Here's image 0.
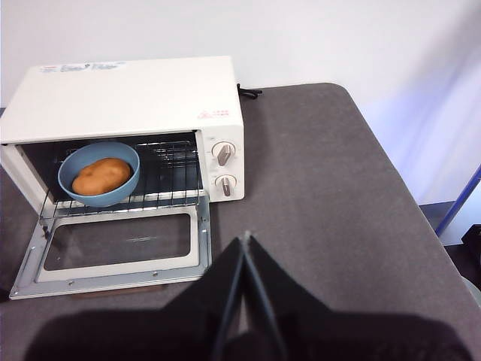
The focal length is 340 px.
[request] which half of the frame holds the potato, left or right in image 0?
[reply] left
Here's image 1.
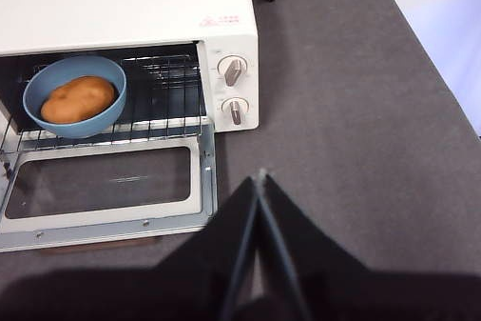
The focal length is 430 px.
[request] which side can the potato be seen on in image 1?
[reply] left
